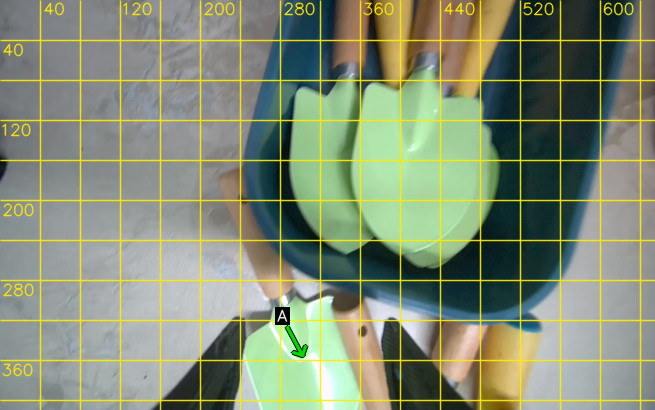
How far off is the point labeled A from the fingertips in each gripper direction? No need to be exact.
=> Move the gripper 0 in to the left, 3 in down and 1 in forward.
